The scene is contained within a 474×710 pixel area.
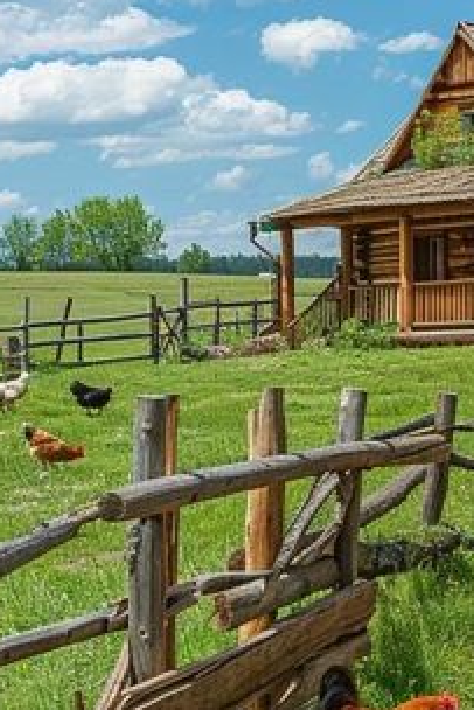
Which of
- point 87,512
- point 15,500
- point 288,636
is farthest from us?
point 15,500

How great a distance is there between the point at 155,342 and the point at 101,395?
1137 cm

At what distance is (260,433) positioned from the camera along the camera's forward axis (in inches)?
337

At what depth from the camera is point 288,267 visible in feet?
125

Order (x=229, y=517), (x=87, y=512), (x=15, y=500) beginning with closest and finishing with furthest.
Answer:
1. (x=87, y=512)
2. (x=229, y=517)
3. (x=15, y=500)

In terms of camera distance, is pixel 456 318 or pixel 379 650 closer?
pixel 379 650

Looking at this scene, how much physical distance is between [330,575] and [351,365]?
21.2m

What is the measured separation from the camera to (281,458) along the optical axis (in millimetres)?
8132

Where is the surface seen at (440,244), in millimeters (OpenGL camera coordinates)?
(4792, 2614, -36962)

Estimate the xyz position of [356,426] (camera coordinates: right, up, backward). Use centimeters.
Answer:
(72, -43, -959)

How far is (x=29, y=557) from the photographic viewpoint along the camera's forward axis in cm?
621

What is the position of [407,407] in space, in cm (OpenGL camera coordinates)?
(250, -77, -2315)

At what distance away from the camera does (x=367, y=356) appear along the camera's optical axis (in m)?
31.8

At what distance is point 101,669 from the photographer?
360 inches

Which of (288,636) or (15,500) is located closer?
(288,636)

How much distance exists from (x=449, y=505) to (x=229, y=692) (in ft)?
25.2

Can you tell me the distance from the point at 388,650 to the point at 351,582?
1.97ft

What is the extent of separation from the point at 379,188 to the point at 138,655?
30.5 m

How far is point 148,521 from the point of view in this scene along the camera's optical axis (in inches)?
275

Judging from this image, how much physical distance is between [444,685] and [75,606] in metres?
2.94

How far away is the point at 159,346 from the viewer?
38.3 meters

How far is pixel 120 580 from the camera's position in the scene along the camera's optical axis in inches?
482

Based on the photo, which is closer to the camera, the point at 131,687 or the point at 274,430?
the point at 131,687
